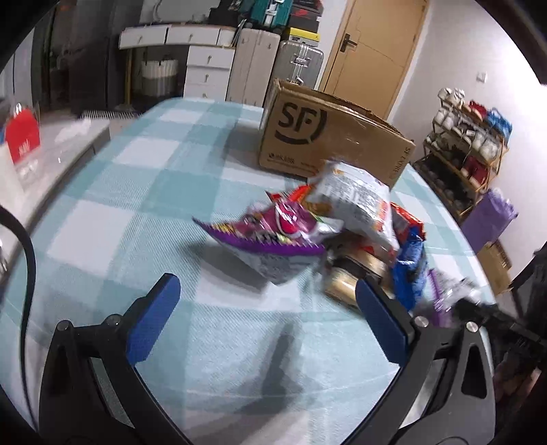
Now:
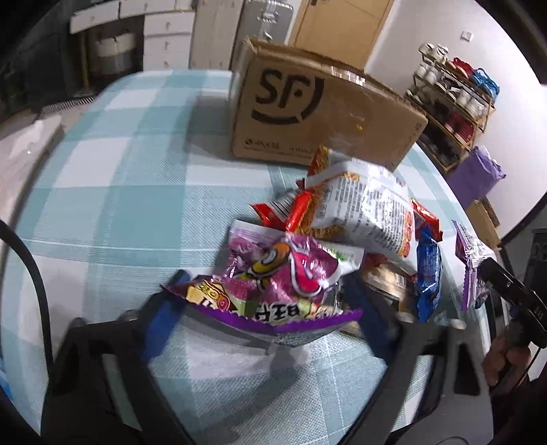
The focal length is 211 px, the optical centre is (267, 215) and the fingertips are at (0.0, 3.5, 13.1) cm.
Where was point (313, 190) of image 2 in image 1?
[312, 184]
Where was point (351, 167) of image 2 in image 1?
[338, 167]
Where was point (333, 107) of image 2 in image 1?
[334, 133]
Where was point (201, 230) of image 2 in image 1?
[229, 206]
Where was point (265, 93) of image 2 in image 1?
[285, 119]
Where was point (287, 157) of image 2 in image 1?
[299, 171]
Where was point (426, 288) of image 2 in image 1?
[403, 263]
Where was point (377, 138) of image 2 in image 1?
[370, 158]
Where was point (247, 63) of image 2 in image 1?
[274, 98]
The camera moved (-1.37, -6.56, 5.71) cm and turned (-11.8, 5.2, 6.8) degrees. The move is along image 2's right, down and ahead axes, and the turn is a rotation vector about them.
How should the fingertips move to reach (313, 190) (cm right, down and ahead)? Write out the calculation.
Match in image 1: (312, 184)
Lens distortion: small
With the camera's turn undone = (312, 184) rotated by (11.8, -5.2, -6.8) degrees = (287, 134)
Disparity in y = 134 - 190 = -56 px
Pixels from centre = 134 - 215 = -81 px
Depth = (focal length × move down - pixels from centre × move ahead) / disparity = (211 × (-6.56) - (-81) × 5.71) / (-56) = (-1384.16 - (-462.51)) / (-56) = -921.65 / (-56) = 16.5 cm
Right of the camera = (x - centre x) × depth / focal length = (313 - 267) × 16.5 / 211 = 3.6 cm
Down from the camera = (y - centre y) × depth / focal length = (190 - 215) × 16.5 / 211 = -2.0 cm
From the fingertips = (right, down, depth) - fingertips = (3.6, -2.0, 16.5) - (0.0, 3.5, 13.1) = (3.6, -5.5, 3.4) cm
Is that point where the fingertips would close? no
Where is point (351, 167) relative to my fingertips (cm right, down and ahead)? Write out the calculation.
Match in image 1: (338, 167)
Lens distortion: small
With the camera's turn undone = (338, 167) rotated by (11.8, -5.2, -6.8) degrees = (313, 113)
Disparity in y = 113 - 167 = -54 px
Pixels from centre = 113 - 215 = -102 px
Depth = (focal length × move down - pixels from centre × move ahead) / disparity = (211 × (-6.56) - (-102) × 5.71) / (-54) = (-1384.16 - (-582.42)) / (-54) = -801.74 / (-54) = 14.8 cm
Right of the camera ≈ 6.4 cm
Down from the camera ≈ -3.6 cm
From the fingertips = (right, down, depth) - fingertips = (6.4, -3.6, 14.8) - (0.0, 3.5, 13.1) = (6.4, -7.1, 1.7) cm
Is that point where the fingertips would close? no
